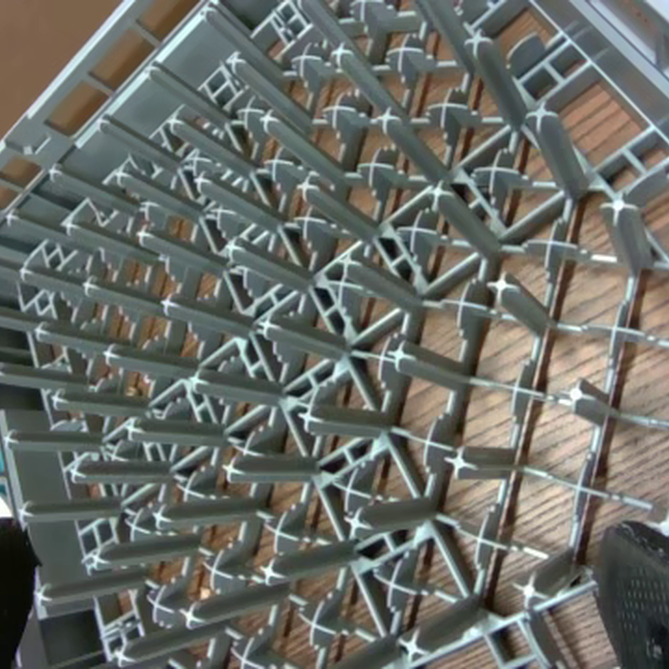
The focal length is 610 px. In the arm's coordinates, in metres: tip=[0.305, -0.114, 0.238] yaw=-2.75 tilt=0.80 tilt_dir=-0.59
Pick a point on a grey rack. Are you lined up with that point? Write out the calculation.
Grey rack: pixel (147, 327)
Going straight down, the gripper lands at: (553, 495)
Gap right in the image ≈ -0.285 m
Gap up in the image ≈ 0.114 m
Image right, in the arm's axes = (cos(yaw), sin(yaw)) = (cos(-2.75), sin(-2.75)) = (-0.924, -0.382)
Image up, in the arm's axes = (-sin(yaw), cos(yaw)) = (0.382, -0.924)
Move = gap right × image right + gap up × image up = -0.285 × (-0.924, -0.382) + 0.114 × (0.382, -0.924) = (0.307, 0.004) m
Goal = tip + move = (0.305, -0.114) + (0.307, 0.004) = (0.612, -0.110) m
Length of the move = √(0.307² + 0.004²) = 0.307 m
Lined up (within 0.02 m)? 0.307 ≥ 0.02, so no
